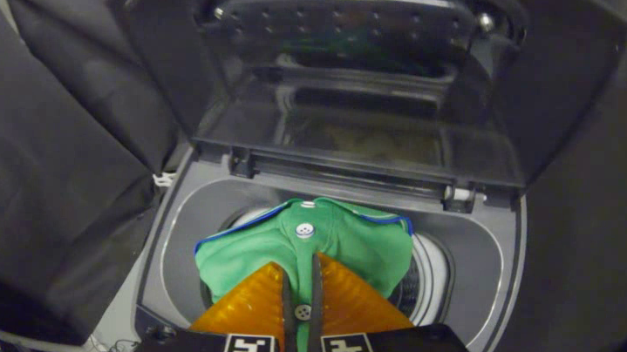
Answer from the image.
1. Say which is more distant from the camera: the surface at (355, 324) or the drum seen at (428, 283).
the drum seen at (428, 283)
